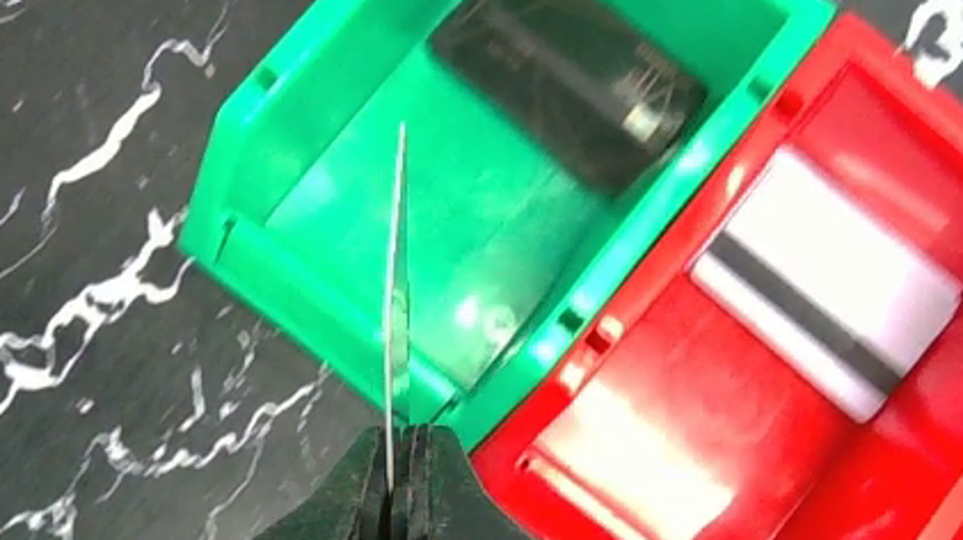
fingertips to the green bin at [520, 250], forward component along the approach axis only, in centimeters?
15.6 centimeters
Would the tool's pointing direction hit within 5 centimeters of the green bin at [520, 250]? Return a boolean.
False
